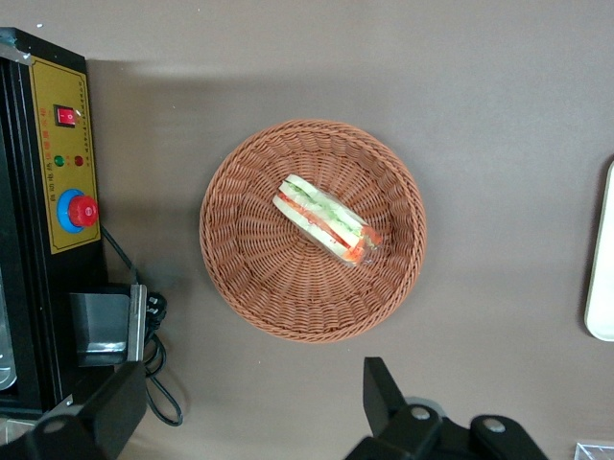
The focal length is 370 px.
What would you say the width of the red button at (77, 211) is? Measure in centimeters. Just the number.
3.7
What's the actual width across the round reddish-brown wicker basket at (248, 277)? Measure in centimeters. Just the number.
29.3
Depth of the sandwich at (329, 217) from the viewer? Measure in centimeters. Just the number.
42.6
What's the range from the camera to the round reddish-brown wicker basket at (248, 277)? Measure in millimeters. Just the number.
541
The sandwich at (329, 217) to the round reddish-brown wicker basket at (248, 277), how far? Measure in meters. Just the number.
0.180
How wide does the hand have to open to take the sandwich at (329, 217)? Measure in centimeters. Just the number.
5.2
